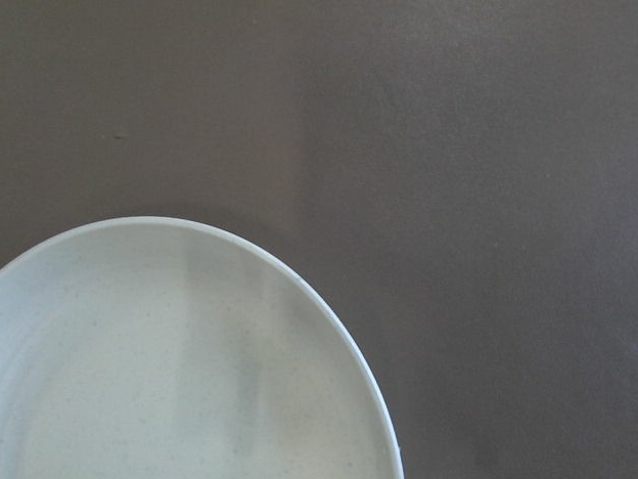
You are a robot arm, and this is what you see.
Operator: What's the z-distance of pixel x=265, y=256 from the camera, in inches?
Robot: 7 in.
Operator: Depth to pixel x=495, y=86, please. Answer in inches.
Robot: 8 in.
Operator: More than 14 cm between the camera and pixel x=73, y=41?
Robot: Yes.
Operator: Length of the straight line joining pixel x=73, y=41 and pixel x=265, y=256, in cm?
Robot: 16 cm.
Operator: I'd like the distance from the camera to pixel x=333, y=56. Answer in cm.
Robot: 21 cm.
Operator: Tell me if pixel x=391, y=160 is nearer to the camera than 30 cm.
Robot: Yes.
